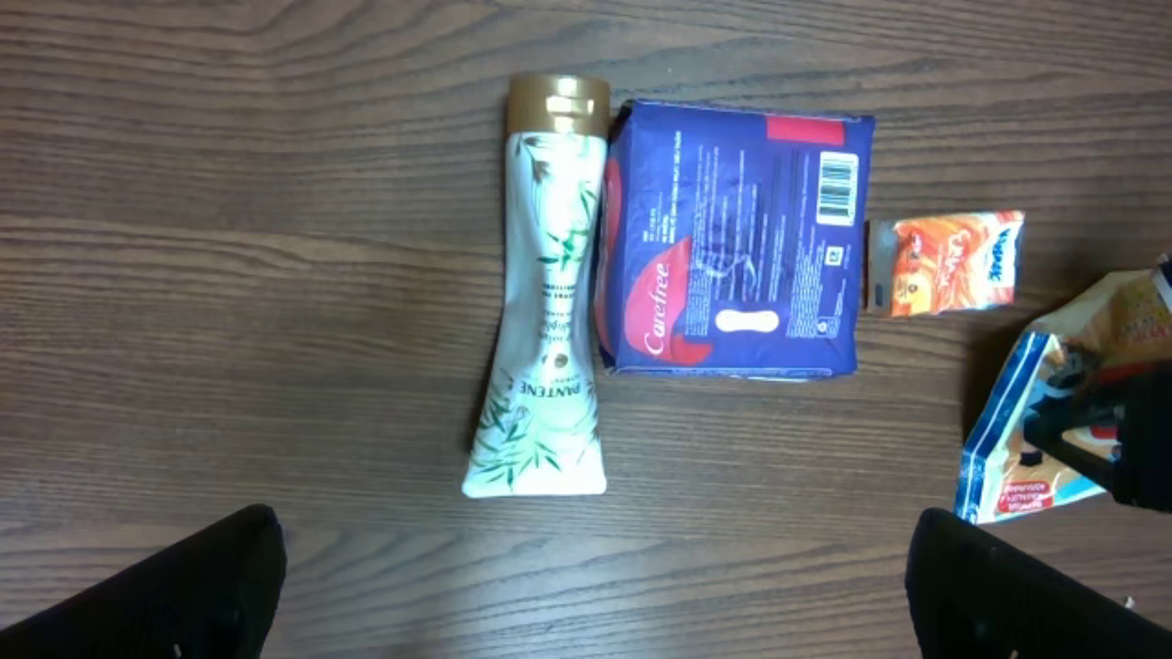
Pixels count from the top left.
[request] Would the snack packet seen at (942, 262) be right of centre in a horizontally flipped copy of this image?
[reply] no
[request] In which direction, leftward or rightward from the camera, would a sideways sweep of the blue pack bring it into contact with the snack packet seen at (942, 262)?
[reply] rightward
